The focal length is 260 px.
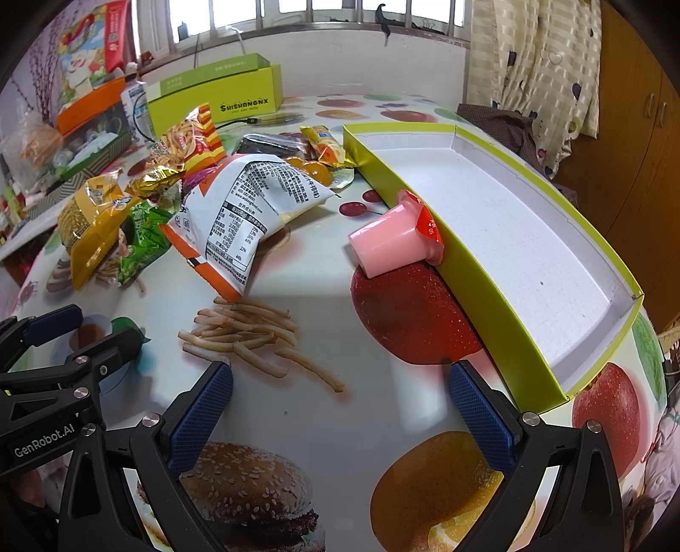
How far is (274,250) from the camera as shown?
5.71 inches

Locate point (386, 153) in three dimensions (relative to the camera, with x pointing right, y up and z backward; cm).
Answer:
(4.8, 14.1, -24.3)

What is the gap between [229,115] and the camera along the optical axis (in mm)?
370

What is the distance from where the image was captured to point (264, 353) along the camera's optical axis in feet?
0.348

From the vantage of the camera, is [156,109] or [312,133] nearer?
[312,133]

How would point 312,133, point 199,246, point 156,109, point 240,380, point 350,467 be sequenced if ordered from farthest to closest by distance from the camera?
point 156,109, point 312,133, point 199,246, point 240,380, point 350,467

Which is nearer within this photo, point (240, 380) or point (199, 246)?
point (240, 380)

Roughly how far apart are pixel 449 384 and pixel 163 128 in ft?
1.909

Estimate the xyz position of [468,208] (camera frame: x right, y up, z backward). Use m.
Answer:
(0.100, 0.062, -0.178)

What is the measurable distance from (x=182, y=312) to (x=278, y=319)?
0.055 meters

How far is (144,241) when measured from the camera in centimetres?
13.0

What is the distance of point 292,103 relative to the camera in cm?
43.8

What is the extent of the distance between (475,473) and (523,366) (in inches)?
1.77

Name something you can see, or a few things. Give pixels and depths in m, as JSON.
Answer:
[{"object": "green tray", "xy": [476, 276], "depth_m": 0.098}, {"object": "pink jelly cup", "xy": [393, 238], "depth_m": 0.119}]

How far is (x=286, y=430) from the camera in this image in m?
0.087

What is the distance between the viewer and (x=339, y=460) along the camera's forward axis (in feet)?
0.260

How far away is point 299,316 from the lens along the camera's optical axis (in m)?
0.118

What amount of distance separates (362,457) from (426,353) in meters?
0.051
